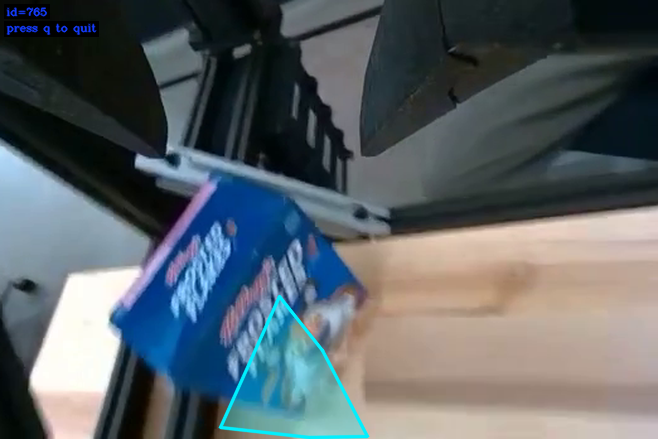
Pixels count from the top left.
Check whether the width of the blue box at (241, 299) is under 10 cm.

Yep.

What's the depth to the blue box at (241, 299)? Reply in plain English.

The z-distance from the camera to the blue box at (241, 299) is 14.2 cm.

